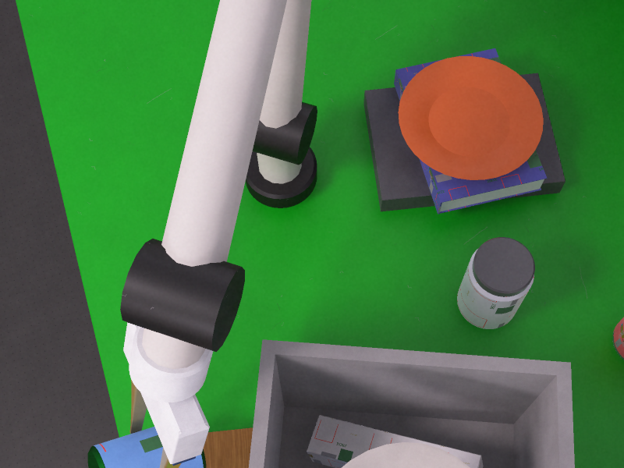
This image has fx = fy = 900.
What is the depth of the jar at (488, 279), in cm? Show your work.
Physical span ≈ 7.2 cm
Opposite edges: (466, 268), (524, 297)
Span in pixels = √((524 − 466)² + (297 − 268)²) = 65 px
Depth = focal length × physical span / span in pixels = 900 × 7.2 / 65 = 99.7 cm
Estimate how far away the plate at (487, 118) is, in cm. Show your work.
Physical span ≈ 18.2 cm
Opposite edges: (398, 118), (542, 118)
Span in pixels = 542 − 398 = 144 px
Depth = focal length × physical span / span in pixels = 900 × 18.2 / 144 = 113.8 cm
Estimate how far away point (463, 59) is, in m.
1.182
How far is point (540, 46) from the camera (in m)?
1.290
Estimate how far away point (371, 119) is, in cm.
120.3
